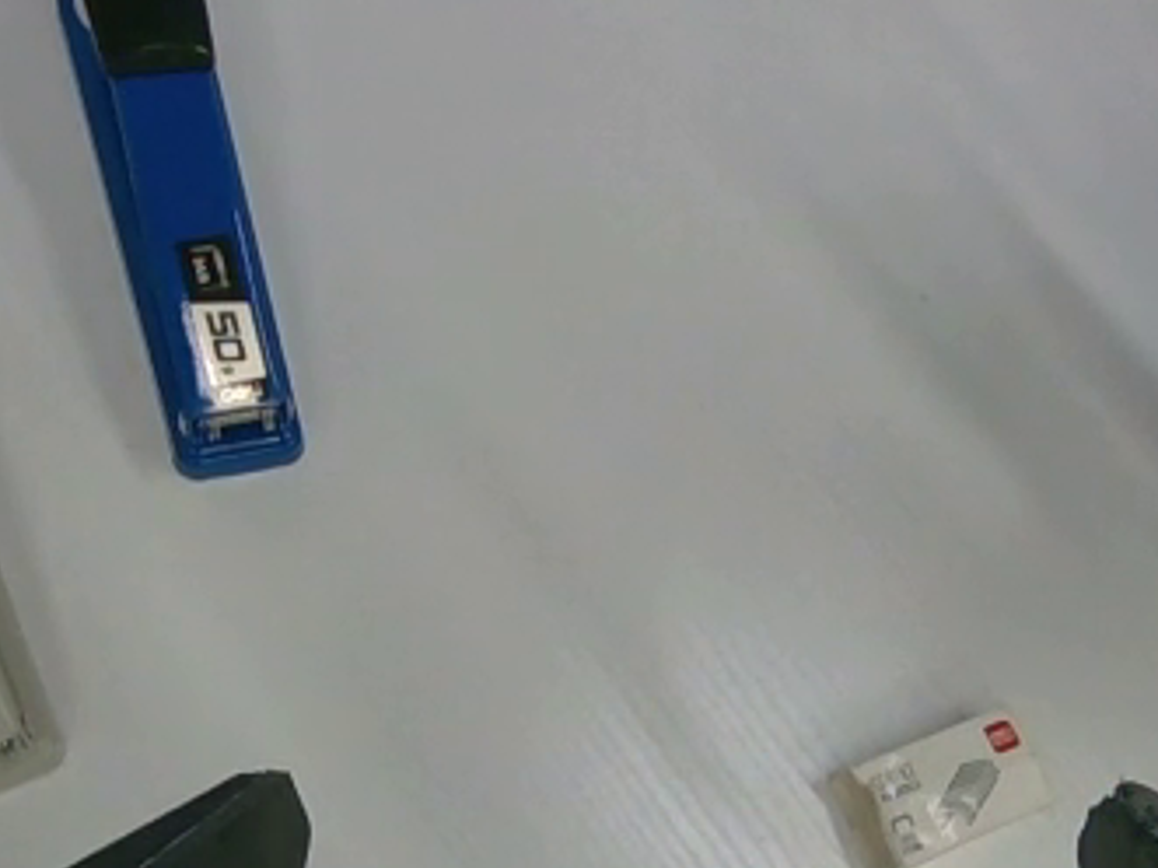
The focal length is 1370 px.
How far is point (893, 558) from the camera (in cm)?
39.7
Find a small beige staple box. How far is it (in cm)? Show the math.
Position in the image: (949, 789)
Edges: (930, 735), (974, 838)
Size in pixels = sqrt((974 - 930)^2 + (838 - 735)^2) = 112 px
Physical size: about 3.0 cm
Distance from the camera = focal length * physical size / size in pixels = 1370 * 3.0 / 112 = 36.7 cm
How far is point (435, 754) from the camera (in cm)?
34.5
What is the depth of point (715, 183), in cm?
41.2
